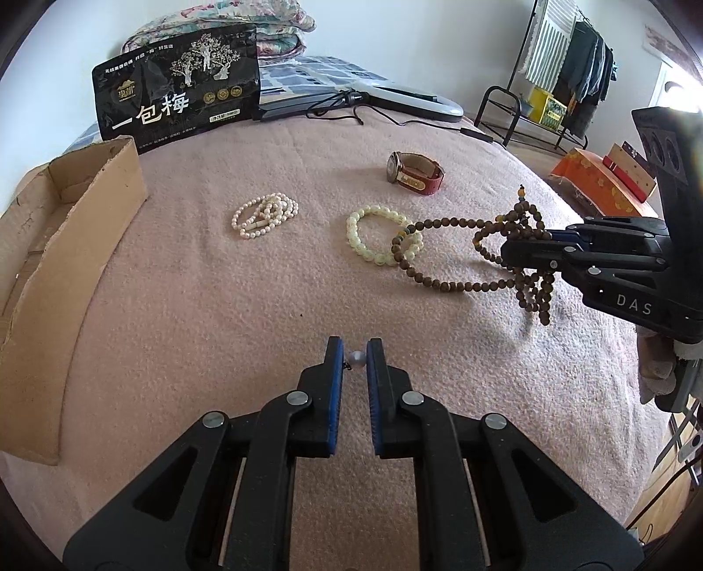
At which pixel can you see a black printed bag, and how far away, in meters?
(176, 106), 0.244 meters

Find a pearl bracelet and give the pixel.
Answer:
(264, 216)

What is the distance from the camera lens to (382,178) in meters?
0.255

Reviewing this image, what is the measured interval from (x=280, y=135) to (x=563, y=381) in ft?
1.248

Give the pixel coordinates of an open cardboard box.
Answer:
[66,246]

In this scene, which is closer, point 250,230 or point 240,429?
point 240,429

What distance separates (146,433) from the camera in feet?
0.291

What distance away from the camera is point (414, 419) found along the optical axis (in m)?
0.071

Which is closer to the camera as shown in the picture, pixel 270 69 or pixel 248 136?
pixel 248 136

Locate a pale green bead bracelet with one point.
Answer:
[382,212]

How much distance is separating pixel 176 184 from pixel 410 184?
0.227m

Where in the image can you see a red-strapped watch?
(415, 174)

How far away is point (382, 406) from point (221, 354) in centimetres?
9.2

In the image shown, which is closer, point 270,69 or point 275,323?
point 275,323

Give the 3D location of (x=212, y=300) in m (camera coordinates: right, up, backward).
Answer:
(-0.082, -0.014, -0.144)

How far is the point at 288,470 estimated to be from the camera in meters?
0.053

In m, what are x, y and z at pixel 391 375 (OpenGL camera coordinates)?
(0.014, -0.035, -0.092)

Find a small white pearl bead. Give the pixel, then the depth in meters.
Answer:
(357,359), 0.125 meters

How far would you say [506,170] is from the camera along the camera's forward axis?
1.108 feet

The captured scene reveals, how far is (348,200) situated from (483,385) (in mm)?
172

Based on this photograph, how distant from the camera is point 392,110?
16.80 inches

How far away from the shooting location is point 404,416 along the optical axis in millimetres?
74

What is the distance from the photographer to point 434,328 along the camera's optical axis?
0.509 feet
